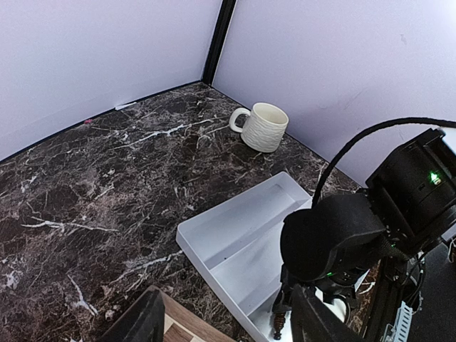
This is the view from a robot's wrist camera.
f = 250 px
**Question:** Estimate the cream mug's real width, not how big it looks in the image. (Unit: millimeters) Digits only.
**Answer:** 126

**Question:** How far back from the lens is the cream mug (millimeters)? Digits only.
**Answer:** 548

